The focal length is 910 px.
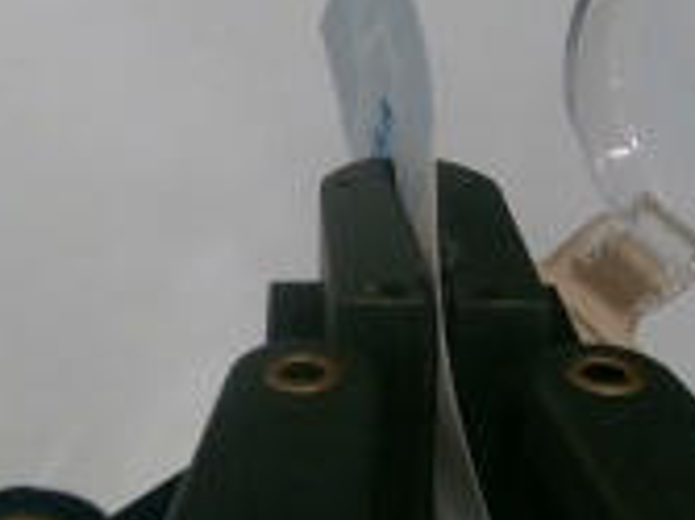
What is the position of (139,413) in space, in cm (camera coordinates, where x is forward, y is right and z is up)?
(23.2, -5.4, -4.0)

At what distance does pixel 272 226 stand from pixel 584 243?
4.43 inches

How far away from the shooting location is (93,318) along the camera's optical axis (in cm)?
23.9

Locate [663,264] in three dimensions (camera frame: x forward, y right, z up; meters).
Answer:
(0.164, 0.057, -0.001)

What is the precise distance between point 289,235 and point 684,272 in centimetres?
12.9

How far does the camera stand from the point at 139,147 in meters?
0.263

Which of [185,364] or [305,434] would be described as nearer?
[305,434]

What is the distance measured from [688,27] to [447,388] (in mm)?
302

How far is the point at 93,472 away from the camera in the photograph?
22.4 cm

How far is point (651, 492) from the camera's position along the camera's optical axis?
64 millimetres

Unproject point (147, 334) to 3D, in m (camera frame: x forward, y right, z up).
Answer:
(0.241, -0.053, -0.020)

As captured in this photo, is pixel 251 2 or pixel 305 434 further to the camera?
pixel 251 2

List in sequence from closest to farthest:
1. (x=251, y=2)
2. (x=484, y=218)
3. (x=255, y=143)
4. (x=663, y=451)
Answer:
(x=663, y=451) → (x=484, y=218) → (x=255, y=143) → (x=251, y=2)

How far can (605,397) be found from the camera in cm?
7.6

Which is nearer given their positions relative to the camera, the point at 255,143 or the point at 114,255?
the point at 114,255

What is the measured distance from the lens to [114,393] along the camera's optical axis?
23.3cm

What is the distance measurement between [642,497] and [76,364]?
7.58 inches

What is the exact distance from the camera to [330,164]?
10.93 inches

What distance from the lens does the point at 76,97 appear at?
263 mm

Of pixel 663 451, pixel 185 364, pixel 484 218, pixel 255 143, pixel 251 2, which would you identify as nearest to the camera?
pixel 663 451

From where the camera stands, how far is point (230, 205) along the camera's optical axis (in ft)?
0.862

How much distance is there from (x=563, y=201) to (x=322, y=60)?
0.091 meters

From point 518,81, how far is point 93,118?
0.142 meters
